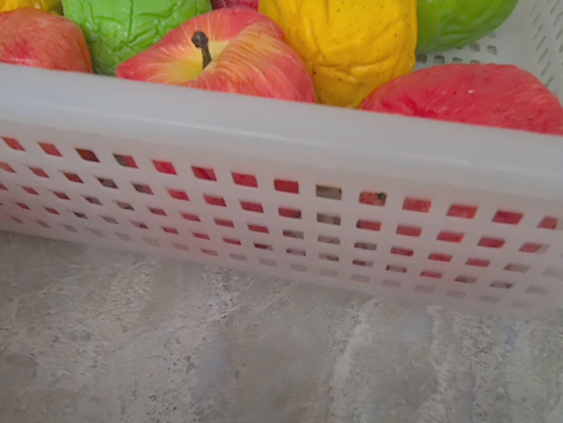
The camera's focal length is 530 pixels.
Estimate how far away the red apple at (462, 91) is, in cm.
16.3
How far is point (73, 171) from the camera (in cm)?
14.8
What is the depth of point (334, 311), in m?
0.193
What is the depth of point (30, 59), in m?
0.177
